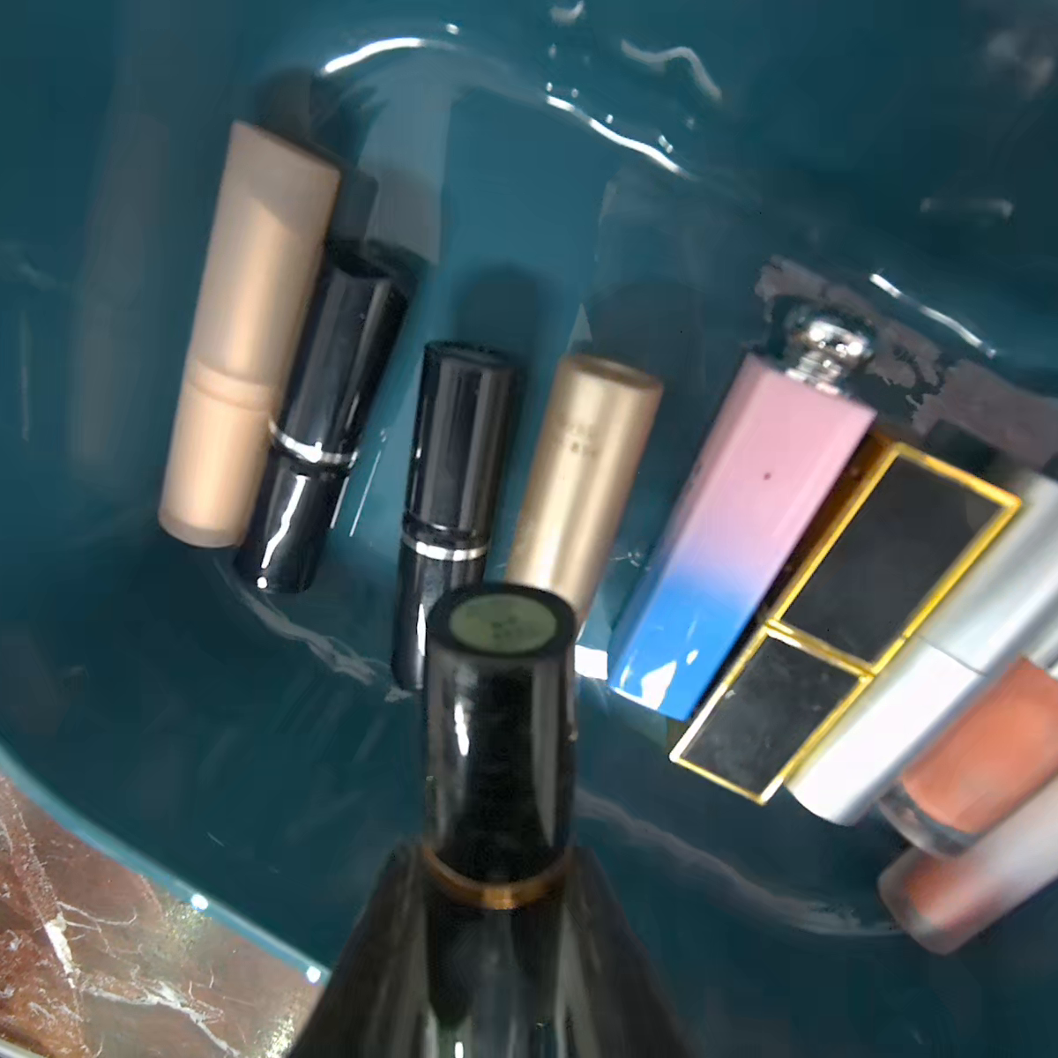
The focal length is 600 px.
So how far away from us is the beige tube seen at (x=275, y=185) in this picture in cm? ~10.9 centimeters
open gripper how much for the beige tube seen at (x=275, y=185) in cm? ~2.1 centimeters
How long does the beige tube seen at (x=275, y=185) measure from end to end in cm? ~8.4 centimeters
